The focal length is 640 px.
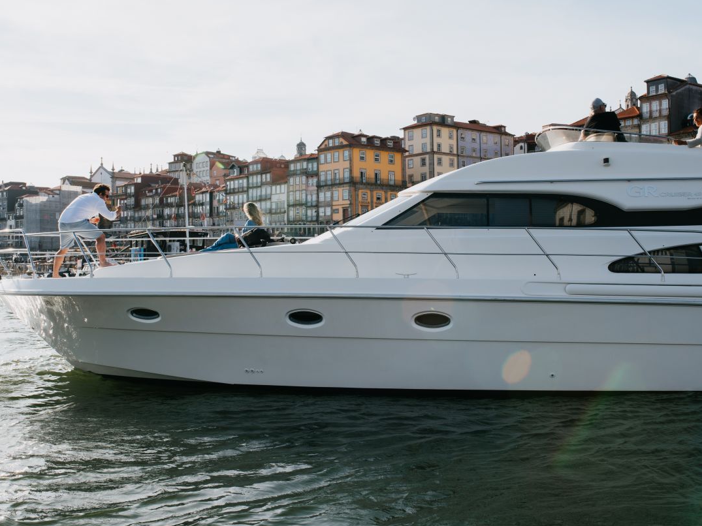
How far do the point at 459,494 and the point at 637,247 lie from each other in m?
3.10

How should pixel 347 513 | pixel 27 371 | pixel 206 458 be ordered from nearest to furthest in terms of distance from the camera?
pixel 347 513 → pixel 206 458 → pixel 27 371

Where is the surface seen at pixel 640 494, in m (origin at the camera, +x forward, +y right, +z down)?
(4.09, 1.83, 1.46)

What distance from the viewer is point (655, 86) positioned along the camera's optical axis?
58506 mm

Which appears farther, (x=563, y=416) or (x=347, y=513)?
(x=563, y=416)

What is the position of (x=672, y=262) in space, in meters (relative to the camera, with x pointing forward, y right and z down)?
(5.87, 2.93, -0.01)

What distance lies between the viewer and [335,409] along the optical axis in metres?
5.78

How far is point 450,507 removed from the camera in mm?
3925

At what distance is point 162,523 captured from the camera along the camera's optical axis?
3731 millimetres

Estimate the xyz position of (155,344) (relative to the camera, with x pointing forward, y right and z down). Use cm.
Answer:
(601, -183, 76)

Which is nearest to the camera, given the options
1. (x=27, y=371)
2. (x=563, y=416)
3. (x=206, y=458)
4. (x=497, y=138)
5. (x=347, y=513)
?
(x=347, y=513)

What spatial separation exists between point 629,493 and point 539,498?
1.96ft

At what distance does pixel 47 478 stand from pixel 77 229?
8.85 feet

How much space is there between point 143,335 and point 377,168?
67604 mm

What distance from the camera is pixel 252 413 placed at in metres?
5.72

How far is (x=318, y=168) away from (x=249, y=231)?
69.5 m

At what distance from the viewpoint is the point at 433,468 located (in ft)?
14.9

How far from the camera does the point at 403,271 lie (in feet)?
19.8

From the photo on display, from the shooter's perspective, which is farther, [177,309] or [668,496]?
[177,309]

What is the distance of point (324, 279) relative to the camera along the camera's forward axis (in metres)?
5.63

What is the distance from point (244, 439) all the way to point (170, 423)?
84cm

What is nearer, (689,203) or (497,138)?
(689,203)

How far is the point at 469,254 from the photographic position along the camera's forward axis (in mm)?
5591
